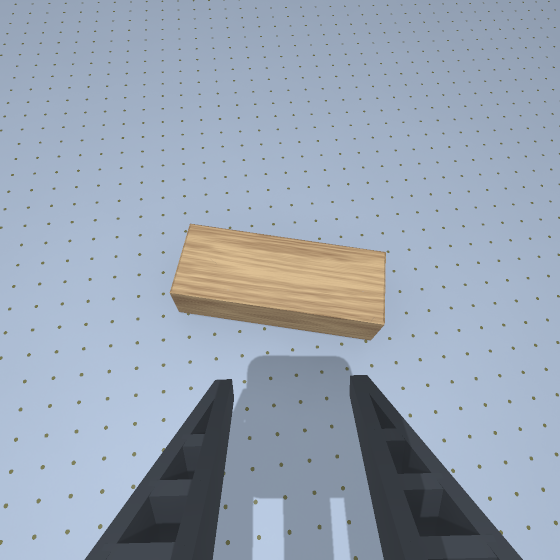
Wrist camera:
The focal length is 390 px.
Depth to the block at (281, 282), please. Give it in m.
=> ~0.169 m
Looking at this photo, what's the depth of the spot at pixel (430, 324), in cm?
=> ~19.0 cm
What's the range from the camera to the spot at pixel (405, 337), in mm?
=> ~186 mm
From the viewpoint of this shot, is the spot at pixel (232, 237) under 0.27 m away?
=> Yes
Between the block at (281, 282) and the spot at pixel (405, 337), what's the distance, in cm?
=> ~6.8 cm
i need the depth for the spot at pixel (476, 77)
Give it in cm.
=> ~27.6 cm
